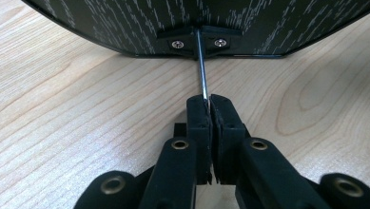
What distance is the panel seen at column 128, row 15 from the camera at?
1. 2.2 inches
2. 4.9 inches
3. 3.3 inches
3
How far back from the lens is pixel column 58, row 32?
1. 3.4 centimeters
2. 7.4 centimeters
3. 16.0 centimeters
3
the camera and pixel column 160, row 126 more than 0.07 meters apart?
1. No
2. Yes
2
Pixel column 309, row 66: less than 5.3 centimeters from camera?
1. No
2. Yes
1
